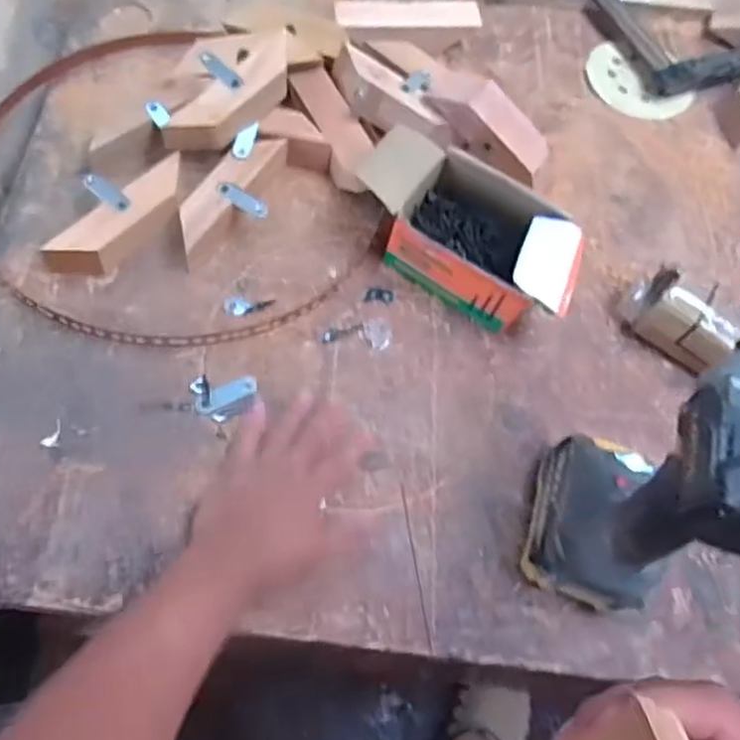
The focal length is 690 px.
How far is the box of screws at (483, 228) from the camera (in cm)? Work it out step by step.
Edge pixels: (357, 169), (571, 299)
Physical size ~ 23.2 cm
Apparent size = sqrt((571 - 357)**2 + (299 - 169)**2) = 250 px
Depth = focal length * physical size / apparent size = 690 * 23.2 / 250 = 64.0 cm
